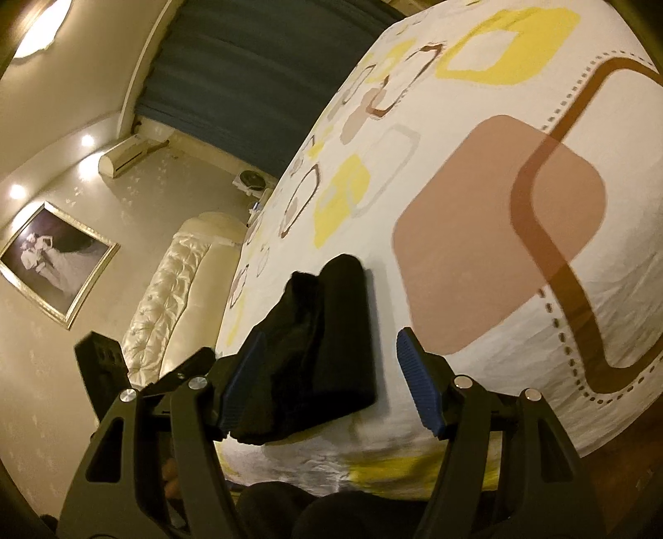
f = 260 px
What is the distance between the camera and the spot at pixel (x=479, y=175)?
19 cm from the camera.

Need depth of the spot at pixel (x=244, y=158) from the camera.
I'd estimate 295 cm.

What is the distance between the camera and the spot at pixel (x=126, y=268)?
That's 151 cm.

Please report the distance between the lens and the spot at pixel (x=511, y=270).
Depth: 14 cm.

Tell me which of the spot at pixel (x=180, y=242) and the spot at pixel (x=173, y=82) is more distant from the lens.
Farther: the spot at pixel (x=173, y=82)

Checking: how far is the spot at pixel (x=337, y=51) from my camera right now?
Approximately 208 cm.

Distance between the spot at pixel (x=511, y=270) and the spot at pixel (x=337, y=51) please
Estimated: 306 cm.

